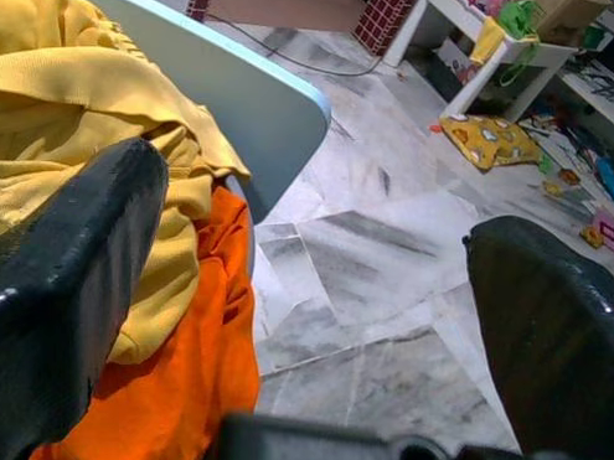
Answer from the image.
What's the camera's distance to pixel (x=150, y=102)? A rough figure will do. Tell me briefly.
The distance from the camera to pixel (x=150, y=102) is 31 centimetres.
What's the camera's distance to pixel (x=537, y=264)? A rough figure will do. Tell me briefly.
The distance from the camera to pixel (x=537, y=264) is 8 centimetres.
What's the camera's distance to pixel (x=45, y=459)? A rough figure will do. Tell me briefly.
The distance from the camera to pixel (x=45, y=459) is 24 centimetres.
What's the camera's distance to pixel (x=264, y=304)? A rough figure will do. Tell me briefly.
The distance from the camera to pixel (x=264, y=304) is 105 centimetres.
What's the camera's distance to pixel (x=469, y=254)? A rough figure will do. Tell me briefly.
The distance from the camera to pixel (x=469, y=254) is 11 centimetres.
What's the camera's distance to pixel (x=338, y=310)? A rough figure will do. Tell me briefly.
The distance from the camera to pixel (x=338, y=310) is 111 centimetres.
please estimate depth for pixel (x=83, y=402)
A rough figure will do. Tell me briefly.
The camera is separated from pixel (x=83, y=402) by 7 centimetres.
